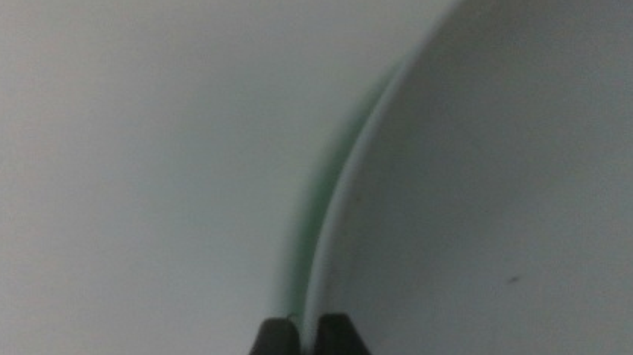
Operator: Work out how far the spot at column 381, row 292 is from the camera's viewpoint.
Robot: about 147 millimetres
Operator: what depth is the spot at column 129, row 241 at
Robot: about 193 millimetres
Operator: More than 60 millimetres between the camera and the spot at column 374, row 317? (yes/no)
Robot: yes
Operator: From this vantage point, how far off is the spot at column 93, row 275?
Robot: about 190 millimetres
Operator: Need depth of the spot at column 190, row 205 from the camera.
Robot: about 198 millimetres
Operator: the depth at the spot at column 242, row 125?
Robot: about 204 millimetres
Operator: What's the depth to the spot at column 483, row 181?
Robot: about 153 millimetres
Operator: So how far is the spot at column 242, row 125 from the spot at column 129, row 241?
Robot: about 47 millimetres
